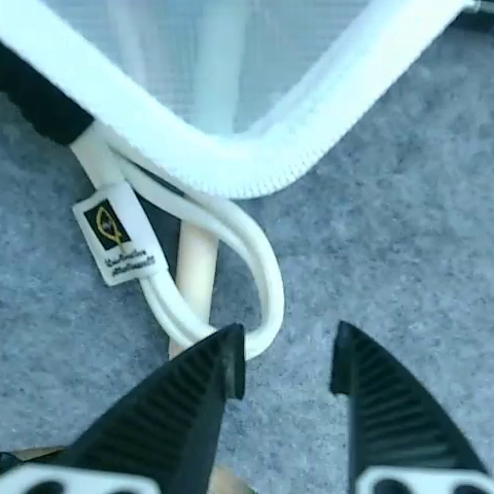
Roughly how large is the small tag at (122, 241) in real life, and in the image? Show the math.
Real size ≈ 2.9 cm
Edges: (99, 190), (138, 277)
Apparent size = √((138 - 99)² + (277 - 190)²) = 95 px
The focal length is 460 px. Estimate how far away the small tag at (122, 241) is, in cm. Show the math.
Distance = focal length · real size / apparent size = 460 · 2.9 / 95 = 14.0 cm
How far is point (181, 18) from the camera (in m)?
0.128
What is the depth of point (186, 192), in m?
0.140
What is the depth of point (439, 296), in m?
0.158
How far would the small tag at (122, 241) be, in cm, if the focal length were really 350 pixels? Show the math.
Distance = focal length · real size / apparent size = 350 · 2.9 / 95 = 10.7 cm
